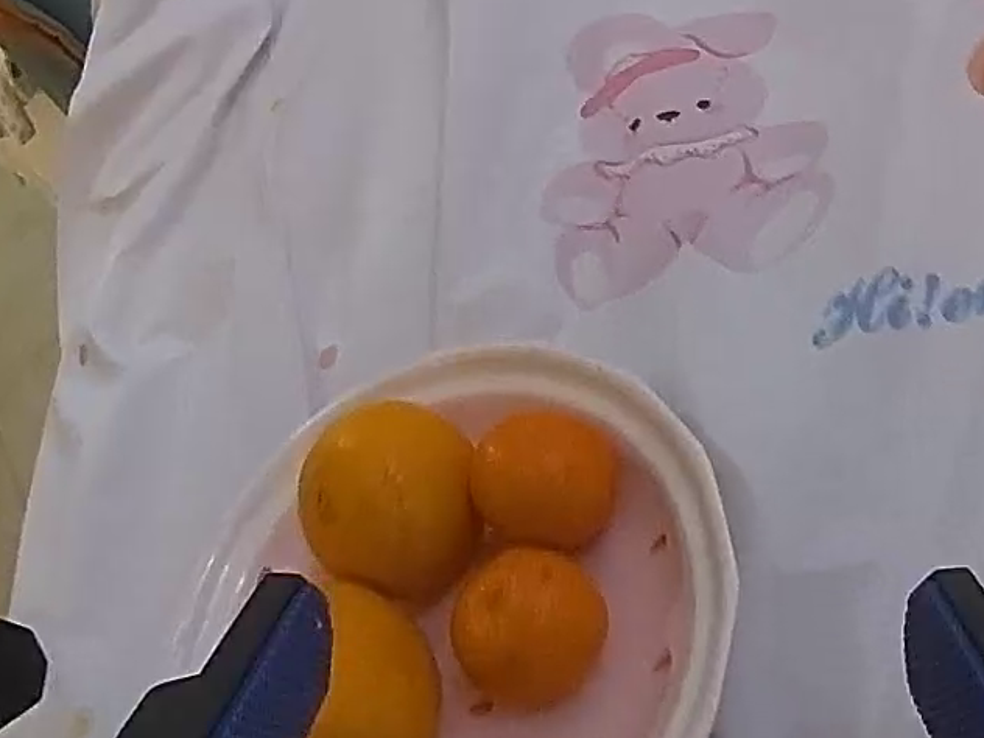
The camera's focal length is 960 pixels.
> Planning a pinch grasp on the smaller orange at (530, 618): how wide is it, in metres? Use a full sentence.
The span of the smaller orange at (530, 618) from edge to edge is 0.044 metres.
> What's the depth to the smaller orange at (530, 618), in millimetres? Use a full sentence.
The smaller orange at (530, 618) has a depth from the camera of 251 millimetres.
